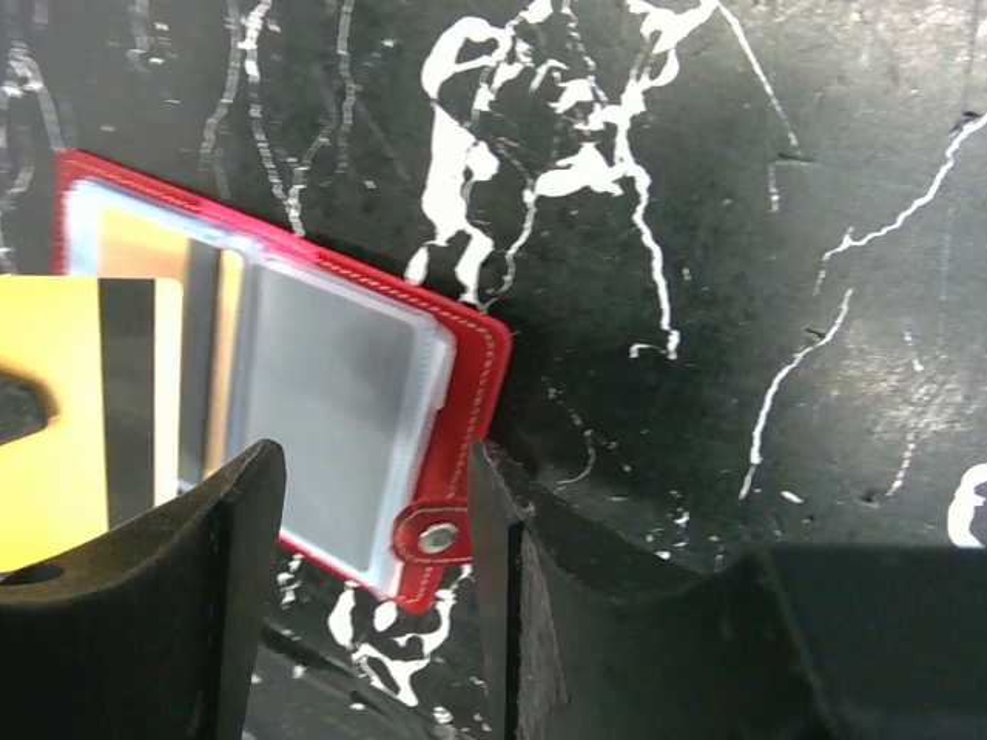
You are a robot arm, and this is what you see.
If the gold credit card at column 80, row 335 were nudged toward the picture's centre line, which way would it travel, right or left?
Right.
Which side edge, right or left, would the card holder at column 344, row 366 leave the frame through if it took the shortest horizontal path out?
Left.
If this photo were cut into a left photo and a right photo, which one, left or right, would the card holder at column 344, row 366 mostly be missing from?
Right.
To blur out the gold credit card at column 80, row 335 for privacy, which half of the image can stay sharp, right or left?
Right.
